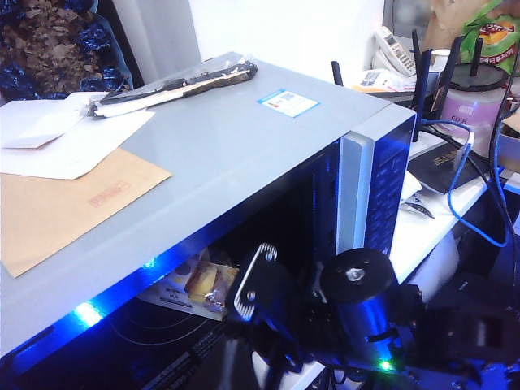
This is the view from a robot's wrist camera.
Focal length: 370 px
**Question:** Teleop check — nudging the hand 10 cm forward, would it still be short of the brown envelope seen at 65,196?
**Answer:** yes

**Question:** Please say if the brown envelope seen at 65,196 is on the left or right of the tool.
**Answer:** The brown envelope seen at 65,196 lies to the gripper's left.

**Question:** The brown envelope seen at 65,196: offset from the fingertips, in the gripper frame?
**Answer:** Measured from the fingertips in the gripper's frame, the brown envelope seen at 65,196 lies 17.1 cm to the left, 7.9 cm down and 22.0 cm forward.

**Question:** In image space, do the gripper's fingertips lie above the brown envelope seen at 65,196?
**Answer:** No.

